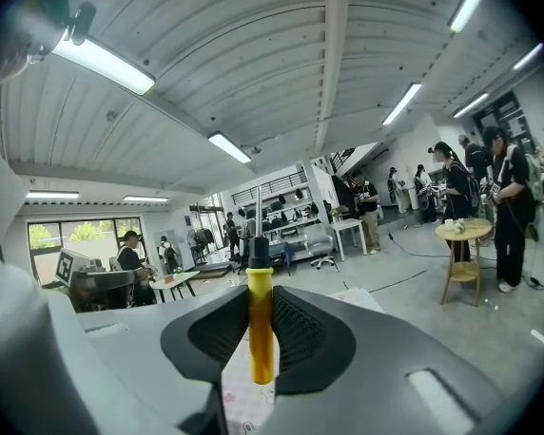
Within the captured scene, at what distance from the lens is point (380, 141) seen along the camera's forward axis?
3227 millimetres

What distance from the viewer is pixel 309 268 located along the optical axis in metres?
2.978

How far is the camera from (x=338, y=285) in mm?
2025

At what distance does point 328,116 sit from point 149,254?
6356mm

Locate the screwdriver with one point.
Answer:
(261,331)

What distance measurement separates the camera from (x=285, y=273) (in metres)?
3.071

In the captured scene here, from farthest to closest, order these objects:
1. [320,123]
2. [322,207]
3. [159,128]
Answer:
[322,207] > [320,123] > [159,128]

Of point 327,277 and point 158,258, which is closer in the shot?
point 327,277

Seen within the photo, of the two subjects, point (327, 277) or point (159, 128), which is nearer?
point (159, 128)

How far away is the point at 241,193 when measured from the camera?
5175mm

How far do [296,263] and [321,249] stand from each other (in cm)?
84.5

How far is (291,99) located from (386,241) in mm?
3461

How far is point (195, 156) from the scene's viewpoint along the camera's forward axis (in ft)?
8.179

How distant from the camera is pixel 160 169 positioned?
7.845 feet

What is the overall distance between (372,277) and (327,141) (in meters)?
3.343

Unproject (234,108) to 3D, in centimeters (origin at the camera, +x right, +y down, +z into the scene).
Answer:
(-50.0, -151.8, 167.7)

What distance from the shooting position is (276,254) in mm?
2901

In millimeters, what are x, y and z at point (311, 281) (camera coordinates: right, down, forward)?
(708, 1133, 2392)
